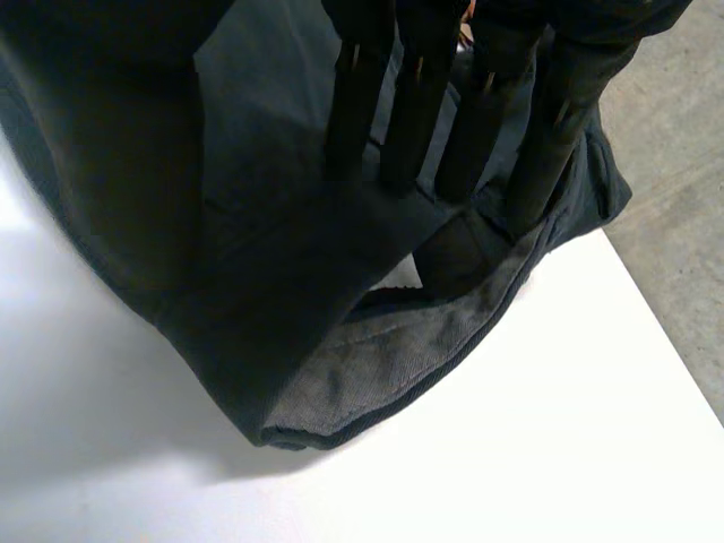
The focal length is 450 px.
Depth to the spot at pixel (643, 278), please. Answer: 25.0 in.
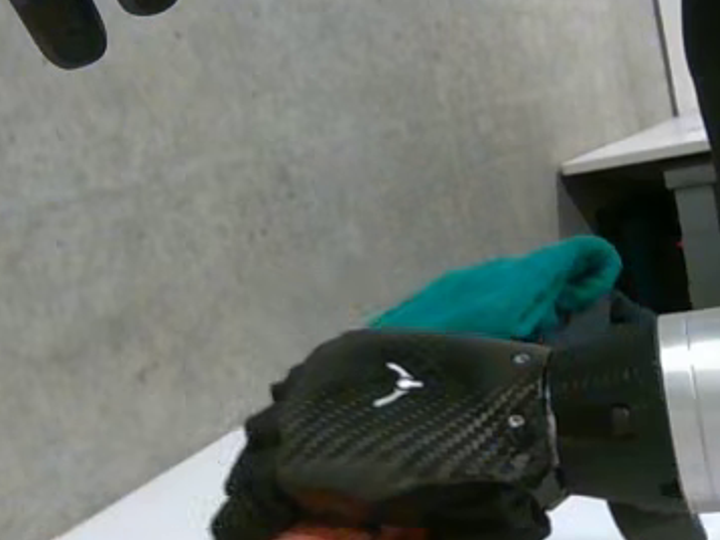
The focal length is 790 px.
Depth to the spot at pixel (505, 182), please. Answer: 61.5 in.
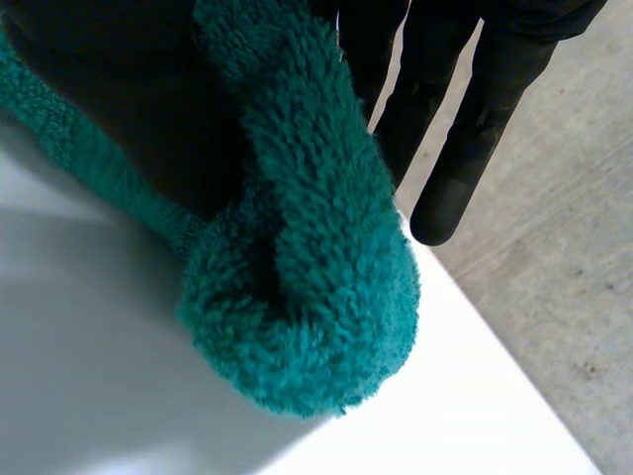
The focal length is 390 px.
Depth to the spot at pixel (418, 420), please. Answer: 8.0 in.
